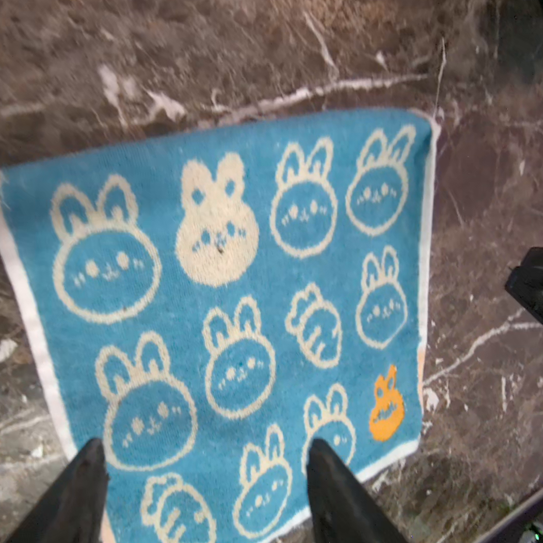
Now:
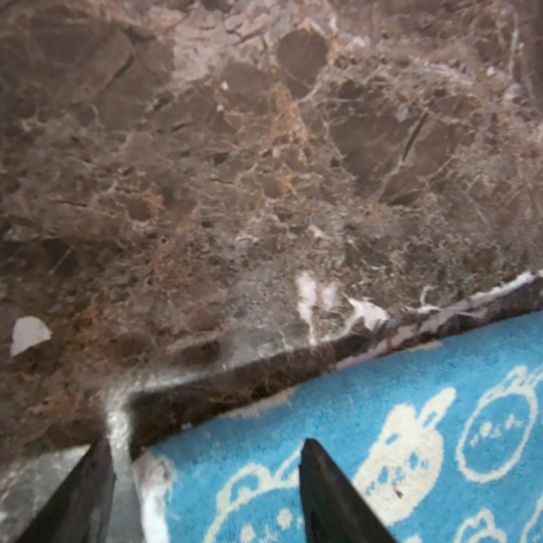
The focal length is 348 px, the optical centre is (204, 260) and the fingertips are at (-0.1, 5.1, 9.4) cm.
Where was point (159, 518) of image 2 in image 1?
out of view
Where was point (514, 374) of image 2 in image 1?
[292, 151]
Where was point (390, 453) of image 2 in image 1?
[207, 217]
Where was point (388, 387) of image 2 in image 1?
[177, 144]
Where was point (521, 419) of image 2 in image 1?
[324, 206]
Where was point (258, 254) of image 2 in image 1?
[62, 47]
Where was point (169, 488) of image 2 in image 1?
out of view
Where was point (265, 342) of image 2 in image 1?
[82, 118]
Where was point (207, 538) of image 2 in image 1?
[56, 264]
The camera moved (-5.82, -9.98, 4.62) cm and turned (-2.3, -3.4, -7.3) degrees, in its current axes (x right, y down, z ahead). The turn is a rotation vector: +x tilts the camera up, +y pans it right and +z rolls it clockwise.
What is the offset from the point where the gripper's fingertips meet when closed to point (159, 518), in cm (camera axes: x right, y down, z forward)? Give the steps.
Match in image 1: out of view, so can't triangulate
Depth ≈ 9.8 cm
Right of the camera ≈ -1.2 cm
Down from the camera ≈ 6.8 cm
Offset = (right, down, depth) − fingertips = (-1.2, 6.8, 9.8) − (-0.1, 5.1, 9.4) = (-1.1, 1.7, 0.4) cm
Between the fingers? maybe
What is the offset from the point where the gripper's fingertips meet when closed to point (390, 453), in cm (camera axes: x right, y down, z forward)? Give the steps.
Match in image 1: (207, 217)
Lens distortion: small
With the camera's turn undone = (207, 217) rotated by (2.3, 3.4, 7.3) degrees = (234, 205)
Shift in y = 205 − 453 = -248 px
Pixels from centre = 205 − 260 = -55 px
Depth = (focal length × move down − pixels from centre × move ahead) ÷ shift = (348 × (-9.98) − (-55) × 4.62) ÷ (-248) = (-3473.04 − (-254.1)) ÷ (-248) = -3218.94 ÷ (-248) = 13.0 cm
Right of the camera ≈ 7.0 cm
Down from the camera ≈ 6.8 cm
Offset = (right, down, depth) − fingertips = (7.0, 6.8, 13.0) − (-0.1, 5.1, 9.4) = (7.1, 1.7, 3.6) cm
Between the fingers? no
